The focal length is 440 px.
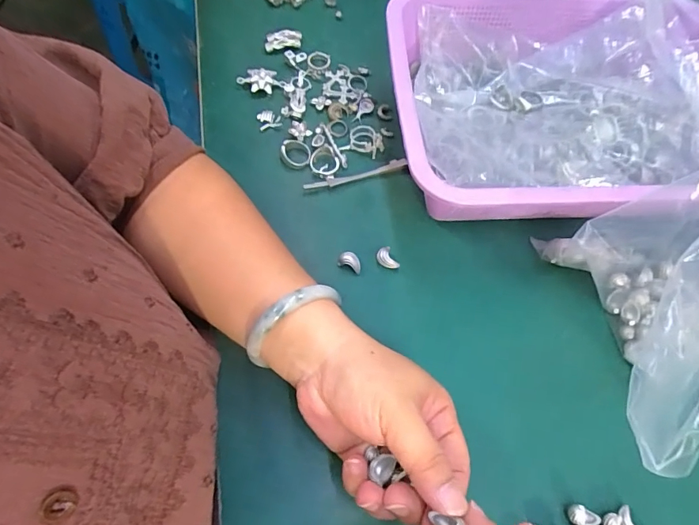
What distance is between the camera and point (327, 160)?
15.41 inches

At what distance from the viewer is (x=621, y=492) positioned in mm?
300

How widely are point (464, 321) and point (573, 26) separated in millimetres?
292

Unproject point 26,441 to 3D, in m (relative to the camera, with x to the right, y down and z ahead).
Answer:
(-0.124, 0.069, 0.168)

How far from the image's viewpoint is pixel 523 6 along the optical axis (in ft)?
1.302

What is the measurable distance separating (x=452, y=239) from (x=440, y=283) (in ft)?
0.138

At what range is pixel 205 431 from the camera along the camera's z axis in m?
0.243

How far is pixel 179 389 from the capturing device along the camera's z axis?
23.2cm

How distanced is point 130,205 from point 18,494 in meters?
0.178

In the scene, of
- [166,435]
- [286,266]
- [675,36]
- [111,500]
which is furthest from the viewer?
[675,36]

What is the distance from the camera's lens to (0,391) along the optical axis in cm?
16.4

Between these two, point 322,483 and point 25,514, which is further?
point 322,483

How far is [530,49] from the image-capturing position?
1.332ft

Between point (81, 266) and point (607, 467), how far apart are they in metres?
0.351

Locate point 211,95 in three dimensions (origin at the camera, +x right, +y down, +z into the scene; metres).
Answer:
(-0.129, -0.157, 0.412)

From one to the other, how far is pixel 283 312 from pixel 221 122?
0.227 m

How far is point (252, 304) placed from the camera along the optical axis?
273 millimetres

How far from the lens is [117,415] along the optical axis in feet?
0.644

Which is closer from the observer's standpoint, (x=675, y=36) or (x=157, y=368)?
(x=157, y=368)

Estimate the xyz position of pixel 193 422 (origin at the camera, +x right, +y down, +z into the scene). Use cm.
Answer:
(-8.4, 8.6, 23.7)

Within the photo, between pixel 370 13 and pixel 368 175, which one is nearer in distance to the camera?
pixel 368 175

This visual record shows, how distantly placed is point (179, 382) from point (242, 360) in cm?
8.1

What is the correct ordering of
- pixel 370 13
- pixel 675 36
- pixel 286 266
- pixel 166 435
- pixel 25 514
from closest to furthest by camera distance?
1. pixel 25 514
2. pixel 166 435
3. pixel 286 266
4. pixel 675 36
5. pixel 370 13
